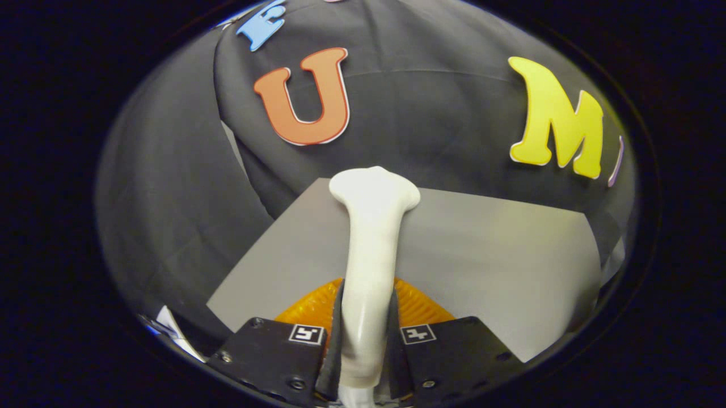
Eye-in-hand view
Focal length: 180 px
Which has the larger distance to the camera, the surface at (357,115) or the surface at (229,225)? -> The surface at (229,225)
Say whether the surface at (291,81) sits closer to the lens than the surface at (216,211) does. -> Yes
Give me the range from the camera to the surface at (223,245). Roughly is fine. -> 44 centimeters
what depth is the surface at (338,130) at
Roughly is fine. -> 39 centimeters
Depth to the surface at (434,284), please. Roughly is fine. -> 12 centimeters
